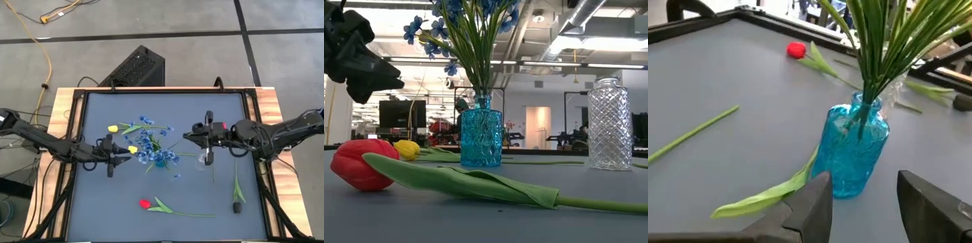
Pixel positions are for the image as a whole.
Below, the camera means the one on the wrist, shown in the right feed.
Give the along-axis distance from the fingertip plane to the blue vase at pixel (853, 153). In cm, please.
11.5 cm.
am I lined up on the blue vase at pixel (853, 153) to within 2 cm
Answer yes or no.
No.
